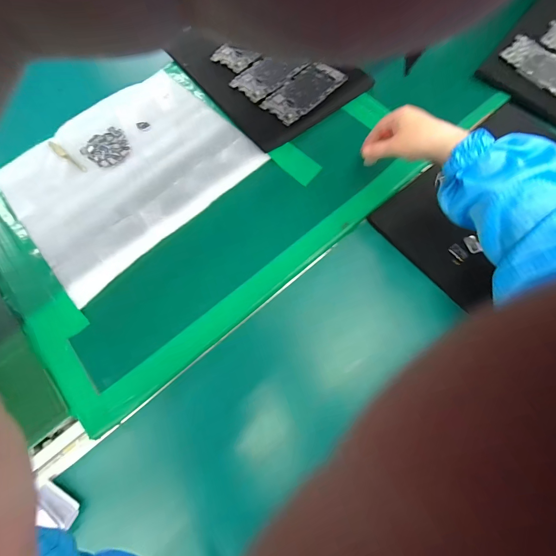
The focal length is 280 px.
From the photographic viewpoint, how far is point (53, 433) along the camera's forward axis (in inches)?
14.73

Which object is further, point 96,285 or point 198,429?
point 198,429

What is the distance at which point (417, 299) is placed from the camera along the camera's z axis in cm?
43.2

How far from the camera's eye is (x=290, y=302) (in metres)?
0.512

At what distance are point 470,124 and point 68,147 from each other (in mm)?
703

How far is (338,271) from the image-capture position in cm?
49.0

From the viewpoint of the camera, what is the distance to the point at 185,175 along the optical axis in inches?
18.12

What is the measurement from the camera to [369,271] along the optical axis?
467mm

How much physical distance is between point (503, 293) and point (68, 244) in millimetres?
568

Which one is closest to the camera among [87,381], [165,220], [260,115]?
[87,381]

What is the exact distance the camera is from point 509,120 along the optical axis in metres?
0.510

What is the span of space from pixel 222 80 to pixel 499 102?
1.586 feet

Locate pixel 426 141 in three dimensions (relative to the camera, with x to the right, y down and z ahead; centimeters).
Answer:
(17.6, -16.3, 33.5)

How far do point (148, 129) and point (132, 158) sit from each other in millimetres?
64

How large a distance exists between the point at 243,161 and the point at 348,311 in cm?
31.3

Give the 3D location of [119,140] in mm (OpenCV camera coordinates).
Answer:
(-274, -238, 485)

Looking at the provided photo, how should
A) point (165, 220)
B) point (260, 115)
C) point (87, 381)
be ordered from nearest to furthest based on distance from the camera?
point (87, 381)
point (165, 220)
point (260, 115)

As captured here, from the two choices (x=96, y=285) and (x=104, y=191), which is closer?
(x=96, y=285)

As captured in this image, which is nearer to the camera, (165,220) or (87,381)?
(87,381)

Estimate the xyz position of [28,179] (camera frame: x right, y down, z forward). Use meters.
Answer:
(-0.411, -0.162, 0.462)

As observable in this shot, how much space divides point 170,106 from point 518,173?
531 mm

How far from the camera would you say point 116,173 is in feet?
1.525

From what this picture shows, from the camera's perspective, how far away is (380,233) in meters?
0.436
